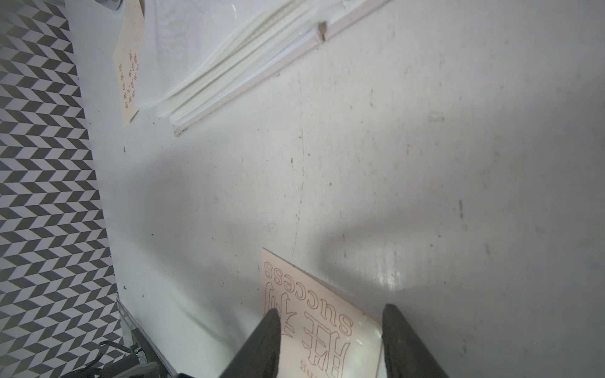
(1) Which way should you move, and how far in each direction, so you point directly at the partly inserted peach card at (331, 337)?
Solution: 0.7 centimetres right and 3.0 centimetres down, then it's aligned.
(2) What's the depth of the partly inserted peach card at (331, 337) in this frame?
Solution: That's 11.6 centimetres.
